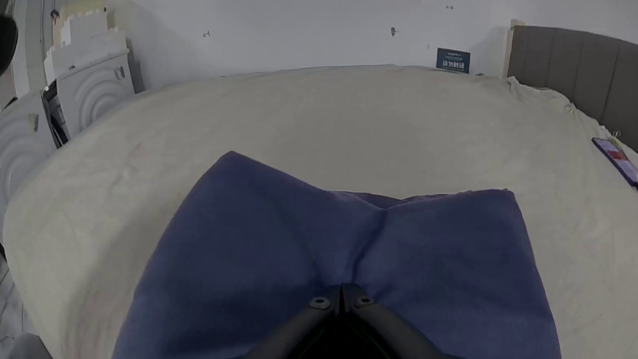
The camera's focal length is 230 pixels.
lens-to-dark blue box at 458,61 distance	0.953 m
